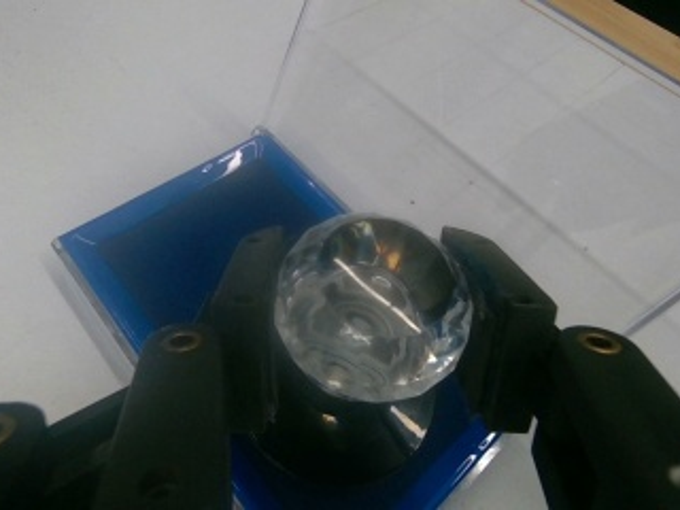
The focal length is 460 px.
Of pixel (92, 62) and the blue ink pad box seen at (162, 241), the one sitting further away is pixel (92, 62).
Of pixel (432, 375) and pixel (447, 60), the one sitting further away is pixel (447, 60).
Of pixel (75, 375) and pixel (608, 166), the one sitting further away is pixel (608, 166).
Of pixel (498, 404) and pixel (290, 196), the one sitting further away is pixel (290, 196).
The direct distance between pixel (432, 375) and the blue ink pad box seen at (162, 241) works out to 0.104 meters.
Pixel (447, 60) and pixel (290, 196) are 0.139 meters apart.
